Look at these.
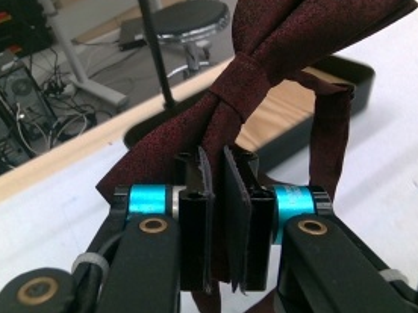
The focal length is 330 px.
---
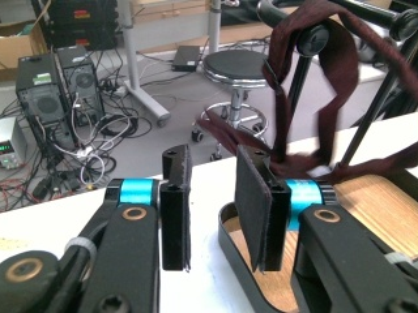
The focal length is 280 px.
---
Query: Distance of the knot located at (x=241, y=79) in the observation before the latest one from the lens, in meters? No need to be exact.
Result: approximately 0.09 metres
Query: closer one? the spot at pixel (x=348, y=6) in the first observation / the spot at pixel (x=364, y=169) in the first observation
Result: the spot at pixel (x=348, y=6) in the first observation
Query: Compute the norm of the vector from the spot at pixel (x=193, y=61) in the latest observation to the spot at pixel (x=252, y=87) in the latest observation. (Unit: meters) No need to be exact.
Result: approximately 1.22 metres
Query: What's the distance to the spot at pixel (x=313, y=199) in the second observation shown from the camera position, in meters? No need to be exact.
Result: approximately 0.08 metres
